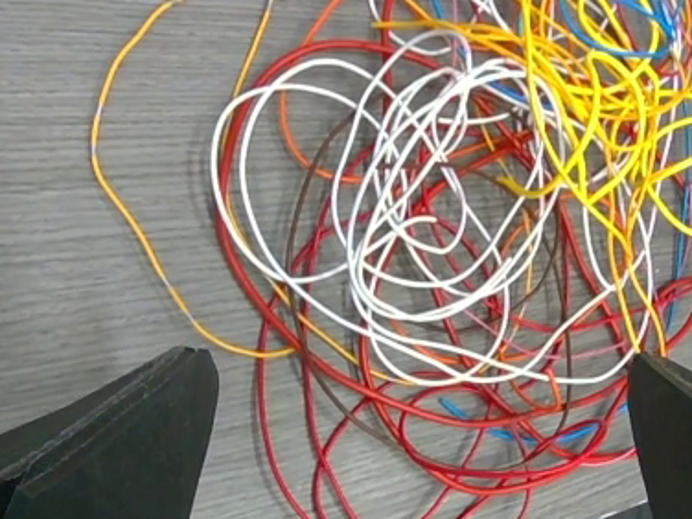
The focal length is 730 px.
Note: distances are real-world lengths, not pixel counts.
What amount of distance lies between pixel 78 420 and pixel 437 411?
0.192 m

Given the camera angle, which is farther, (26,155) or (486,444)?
(486,444)

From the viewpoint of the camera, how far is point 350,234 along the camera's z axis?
10.21 inches

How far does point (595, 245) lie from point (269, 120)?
0.155m

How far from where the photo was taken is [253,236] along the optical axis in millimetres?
260

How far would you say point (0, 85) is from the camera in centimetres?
23.6

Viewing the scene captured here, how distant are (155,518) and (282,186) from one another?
0.161 metres

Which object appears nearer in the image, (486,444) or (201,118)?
(201,118)

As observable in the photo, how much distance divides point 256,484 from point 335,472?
0.029 m

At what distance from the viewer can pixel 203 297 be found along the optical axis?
0.825 feet

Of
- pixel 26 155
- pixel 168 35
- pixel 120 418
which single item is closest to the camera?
pixel 120 418

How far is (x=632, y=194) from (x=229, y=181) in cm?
18.5

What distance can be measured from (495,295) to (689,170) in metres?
0.141

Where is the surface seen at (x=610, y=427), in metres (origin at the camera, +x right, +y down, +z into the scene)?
(0.119, 0.076, 0.313)

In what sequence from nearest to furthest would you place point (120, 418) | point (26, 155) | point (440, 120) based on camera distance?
point (120, 418) < point (26, 155) < point (440, 120)

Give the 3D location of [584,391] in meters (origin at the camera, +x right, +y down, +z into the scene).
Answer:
(0.105, 0.058, 0.308)

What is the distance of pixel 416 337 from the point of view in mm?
279

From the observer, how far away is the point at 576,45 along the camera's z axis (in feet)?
1.033

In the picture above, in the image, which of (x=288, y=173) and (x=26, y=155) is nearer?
(x=26, y=155)

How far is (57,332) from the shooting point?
233 mm

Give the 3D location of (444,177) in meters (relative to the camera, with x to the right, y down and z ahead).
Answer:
(0.040, -0.033, 0.290)

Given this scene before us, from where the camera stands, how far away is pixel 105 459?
104 mm

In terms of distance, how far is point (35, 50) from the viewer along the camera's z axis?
0.791 ft
